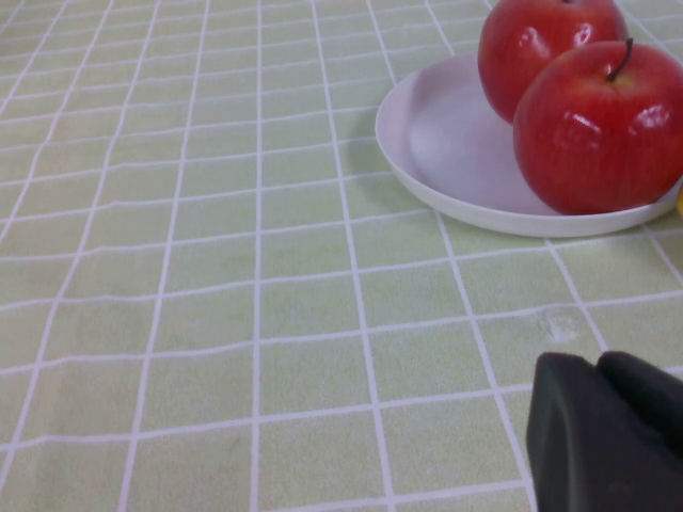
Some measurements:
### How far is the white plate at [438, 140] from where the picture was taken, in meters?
Depth: 0.393 m.

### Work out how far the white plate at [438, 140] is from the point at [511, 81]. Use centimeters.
Estimated: 5.8 cm.

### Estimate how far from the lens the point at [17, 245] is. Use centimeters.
36.6 cm, roughly.

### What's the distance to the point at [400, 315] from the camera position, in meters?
It's 0.294 m away.

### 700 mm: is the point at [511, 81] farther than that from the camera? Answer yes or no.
No

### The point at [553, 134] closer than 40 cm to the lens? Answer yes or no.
Yes

